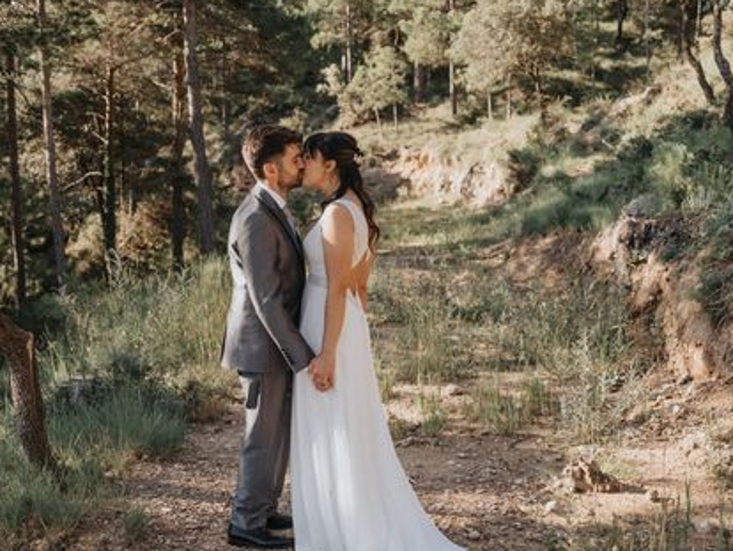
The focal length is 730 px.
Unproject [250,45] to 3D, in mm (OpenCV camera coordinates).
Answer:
(-3102, -6158, 19139)

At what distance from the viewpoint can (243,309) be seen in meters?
4.10

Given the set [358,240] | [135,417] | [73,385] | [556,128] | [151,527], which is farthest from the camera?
[556,128]

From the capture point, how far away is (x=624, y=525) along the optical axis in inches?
180

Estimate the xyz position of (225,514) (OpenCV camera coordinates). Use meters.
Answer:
(-0.93, 1.56, 4.93)

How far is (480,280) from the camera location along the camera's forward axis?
11.4 meters

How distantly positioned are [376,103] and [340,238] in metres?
29.8

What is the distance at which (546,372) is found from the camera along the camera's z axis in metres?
7.38

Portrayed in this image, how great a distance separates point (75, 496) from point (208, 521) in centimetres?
89

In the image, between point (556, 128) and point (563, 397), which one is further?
point (556, 128)

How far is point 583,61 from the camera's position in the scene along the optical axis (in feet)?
99.2

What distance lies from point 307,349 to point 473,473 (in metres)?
2.15

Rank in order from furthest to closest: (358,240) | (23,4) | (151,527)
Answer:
(23,4)
(151,527)
(358,240)

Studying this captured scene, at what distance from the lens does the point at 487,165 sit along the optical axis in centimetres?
2401

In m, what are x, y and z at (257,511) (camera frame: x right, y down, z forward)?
(-0.64, 1.37, 4.42)

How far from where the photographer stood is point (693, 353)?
6.80 m

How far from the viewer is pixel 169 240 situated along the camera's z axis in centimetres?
2564

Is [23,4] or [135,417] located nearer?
[135,417]

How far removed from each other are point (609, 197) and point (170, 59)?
13.3 m

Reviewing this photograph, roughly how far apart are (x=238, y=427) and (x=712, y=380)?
413 centimetres

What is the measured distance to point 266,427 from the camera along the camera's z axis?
425 cm

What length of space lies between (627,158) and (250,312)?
1272 cm

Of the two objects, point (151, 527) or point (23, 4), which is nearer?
point (151, 527)
